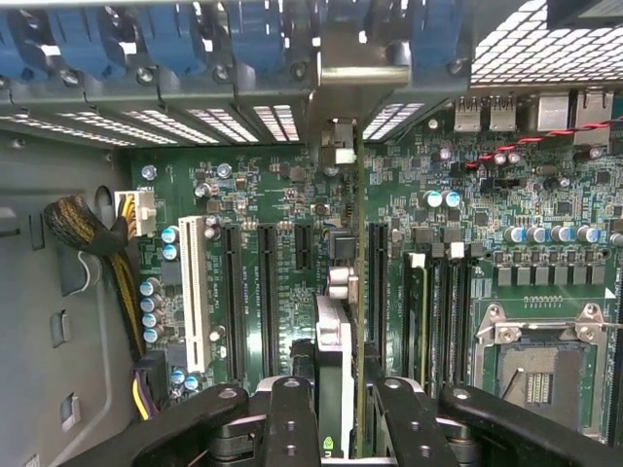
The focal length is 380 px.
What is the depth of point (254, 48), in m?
0.089
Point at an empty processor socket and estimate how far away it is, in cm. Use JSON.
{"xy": [539, 370], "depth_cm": 22.1}
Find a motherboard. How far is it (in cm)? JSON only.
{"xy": [545, 205], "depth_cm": 21.2}
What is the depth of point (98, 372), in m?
0.190
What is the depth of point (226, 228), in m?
0.205
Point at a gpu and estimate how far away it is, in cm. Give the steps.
Location: (333, 379)
Edge pixels: (318, 376), (352, 376)
Span in pixels = 352 - 318 = 34 px
True span ≈ 1.2 cm
Distance from the camera = focal length · true span / span in pixels = 380 · 1.2 / 34 = 13.4 cm
